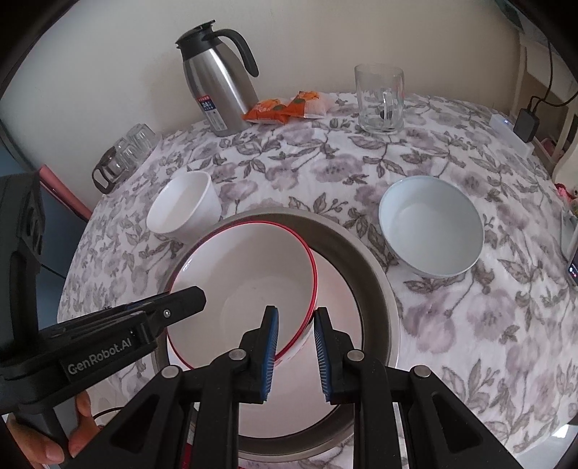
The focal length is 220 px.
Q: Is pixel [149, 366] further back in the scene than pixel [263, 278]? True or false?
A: true
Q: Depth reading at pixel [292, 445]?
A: 12.3 cm
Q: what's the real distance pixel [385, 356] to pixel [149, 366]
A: 30.7 cm
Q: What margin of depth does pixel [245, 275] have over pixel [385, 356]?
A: 5.2 cm
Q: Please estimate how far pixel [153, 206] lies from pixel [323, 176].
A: 26.5 cm
